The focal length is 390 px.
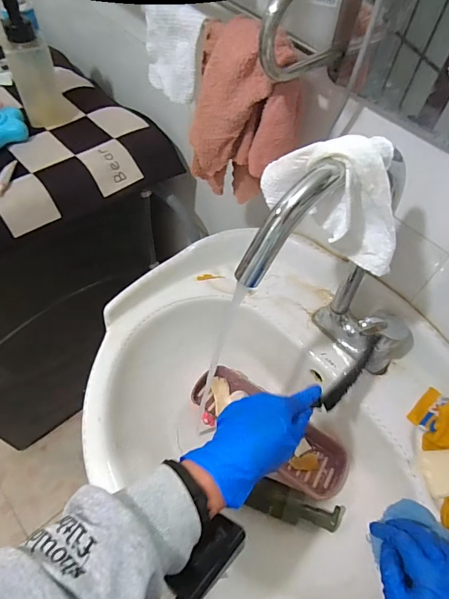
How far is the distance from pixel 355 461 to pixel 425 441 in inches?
4.57

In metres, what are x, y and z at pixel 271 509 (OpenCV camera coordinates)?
(0.064, 0.284, 0.528)

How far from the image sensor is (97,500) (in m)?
0.28

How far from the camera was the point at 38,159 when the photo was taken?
66.4 centimetres

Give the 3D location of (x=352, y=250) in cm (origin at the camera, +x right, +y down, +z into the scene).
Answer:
(11.8, -4.5, 35.8)

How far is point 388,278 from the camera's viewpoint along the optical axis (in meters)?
0.55

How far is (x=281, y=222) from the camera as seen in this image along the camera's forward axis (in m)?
0.32

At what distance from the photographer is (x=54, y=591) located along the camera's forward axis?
0.759ft

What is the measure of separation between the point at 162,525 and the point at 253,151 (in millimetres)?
396

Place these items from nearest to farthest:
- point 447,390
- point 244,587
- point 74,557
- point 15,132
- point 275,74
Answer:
point 74,557, point 275,74, point 244,587, point 447,390, point 15,132

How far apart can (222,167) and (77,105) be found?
1.402 feet

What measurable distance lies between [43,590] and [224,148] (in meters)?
0.45

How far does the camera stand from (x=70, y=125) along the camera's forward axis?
735 mm

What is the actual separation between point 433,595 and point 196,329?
1.408 ft

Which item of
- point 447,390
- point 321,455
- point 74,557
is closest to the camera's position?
point 74,557

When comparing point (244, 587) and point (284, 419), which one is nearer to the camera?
point (284, 419)

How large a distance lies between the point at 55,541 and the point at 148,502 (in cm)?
6.5

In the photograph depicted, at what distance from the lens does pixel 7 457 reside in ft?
3.86

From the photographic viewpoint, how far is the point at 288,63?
0.38 meters

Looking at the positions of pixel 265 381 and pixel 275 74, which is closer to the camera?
pixel 275 74

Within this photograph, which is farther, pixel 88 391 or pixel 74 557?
pixel 88 391

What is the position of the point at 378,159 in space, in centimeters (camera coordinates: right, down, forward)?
(11.8, -10.7, 29.6)

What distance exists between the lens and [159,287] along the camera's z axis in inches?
24.59
